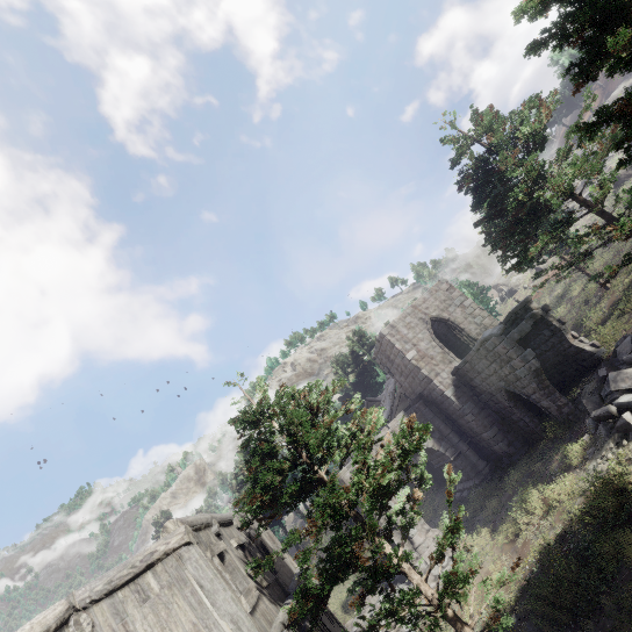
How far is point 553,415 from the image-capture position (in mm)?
16725

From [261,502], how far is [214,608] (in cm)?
224

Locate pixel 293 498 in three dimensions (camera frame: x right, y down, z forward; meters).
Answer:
(-0.56, 4.54, 9.34)

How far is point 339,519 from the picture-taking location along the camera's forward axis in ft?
28.7

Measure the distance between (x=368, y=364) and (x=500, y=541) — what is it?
43.7m

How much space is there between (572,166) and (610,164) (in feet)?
176

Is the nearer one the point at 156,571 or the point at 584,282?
the point at 156,571

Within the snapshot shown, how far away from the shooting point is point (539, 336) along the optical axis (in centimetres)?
1894

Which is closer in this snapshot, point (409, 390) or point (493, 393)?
point (493, 393)

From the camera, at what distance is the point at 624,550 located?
909 cm

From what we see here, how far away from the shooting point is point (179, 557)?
24.4 feet

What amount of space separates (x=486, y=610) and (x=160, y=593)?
39.5 ft

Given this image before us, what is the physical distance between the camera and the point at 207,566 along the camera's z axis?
7.41 metres

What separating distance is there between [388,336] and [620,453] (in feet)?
41.5

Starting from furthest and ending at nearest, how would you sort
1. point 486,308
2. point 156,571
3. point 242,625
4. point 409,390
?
point 486,308 > point 409,390 > point 156,571 > point 242,625

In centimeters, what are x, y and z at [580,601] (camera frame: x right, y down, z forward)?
(678, 730, 977)

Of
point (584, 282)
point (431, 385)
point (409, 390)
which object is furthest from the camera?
point (584, 282)

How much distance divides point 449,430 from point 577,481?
32.0 feet

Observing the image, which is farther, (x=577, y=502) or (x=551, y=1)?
(x=577, y=502)

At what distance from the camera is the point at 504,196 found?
635 inches

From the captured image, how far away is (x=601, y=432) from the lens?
1316 centimetres

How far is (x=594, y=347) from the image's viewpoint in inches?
675

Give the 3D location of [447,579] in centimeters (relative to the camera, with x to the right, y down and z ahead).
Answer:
(289, 575, 830)
